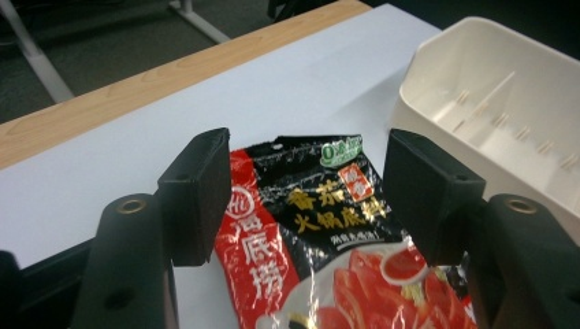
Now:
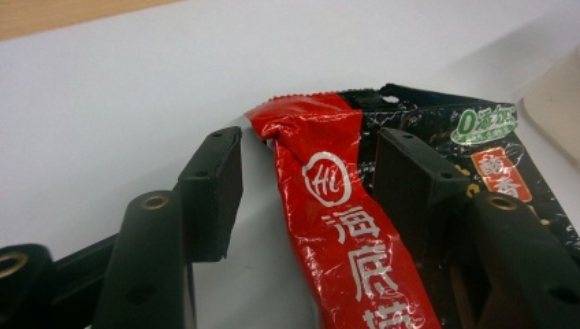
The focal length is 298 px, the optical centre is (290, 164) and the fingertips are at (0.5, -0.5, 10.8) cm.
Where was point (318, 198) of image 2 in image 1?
[230, 215]
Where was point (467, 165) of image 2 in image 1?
[334, 178]
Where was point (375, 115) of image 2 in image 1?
[261, 160]
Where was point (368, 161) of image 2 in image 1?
[272, 184]
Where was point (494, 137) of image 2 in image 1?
[349, 158]
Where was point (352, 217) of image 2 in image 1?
[247, 221]
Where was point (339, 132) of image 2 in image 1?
[240, 174]
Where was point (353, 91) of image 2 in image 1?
[255, 145]
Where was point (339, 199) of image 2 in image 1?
[245, 213]
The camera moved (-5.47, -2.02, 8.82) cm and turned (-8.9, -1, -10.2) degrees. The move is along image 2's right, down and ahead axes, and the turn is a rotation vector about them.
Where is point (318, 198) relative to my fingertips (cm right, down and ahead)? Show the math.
Same point in image 1: (230, 215)
Lens distortion: small
Corrected for the turn = (230, 215) rotated by (8.9, 1, 10.2) degrees = (232, 158)
Disparity in x = 232 - 318 = -86 px
Pixels from centre = 232 - 290 = -58 px
Depth = (focal length · move right - pixels from centre · move ahead) / disparity = (298 · (-5.47) - (-58) · 8.82) / (-86) = (-1630.06 - (-511.56)) / (-86) = -1118.5 / (-86) = 13.0 cm
Right of the camera = (x - centre x) · depth / focal length = (318 - 290) · 13.0 / 298 = 1.2 cm
Down from the camera = (y - centre y) · depth / focal length = (198 - 164) · 13.0 / 298 = 1.5 cm
Offset = (right, down, depth) - fingertips = (1.2, 1.5, 13.0) - (0.5, -0.5, 10.8) = (0.7, 2.0, 2.2) cm
Between the fingers? no
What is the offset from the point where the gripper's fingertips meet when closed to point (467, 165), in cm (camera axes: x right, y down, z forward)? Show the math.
Same point in image 1: (334, 178)
Lens distortion: small
Corrected for the turn = (334, 178) rotated by (8.9, 1, 10.2) degrees = (340, 140)
Disparity in x = 340 - 467 = -127 px
Pixels from centre = 340 - 290 = 50 px
Depth = (focal length · move right - pixels from centre · move ahead) / disparity = (298 · (-5.47) - 50 · 8.82) / (-127) = (-1630.06 - 441) / (-127) = -2071.06 / (-127) = 16.3 cm
Right of the camera = (x - centre x) · depth / focal length = (467 - 290) · 16.3 / 298 = 9.7 cm
Down from the camera = (y - centre y) · depth / focal length = (165 - 164) · 16.3 / 298 = 0.1 cm
Offset = (right, down, depth) - fingertips = (9.7, 0.1, 16.3) - (0.5, -0.5, 10.8) = (9.2, 0.6, 5.5) cm
Between the fingers? no
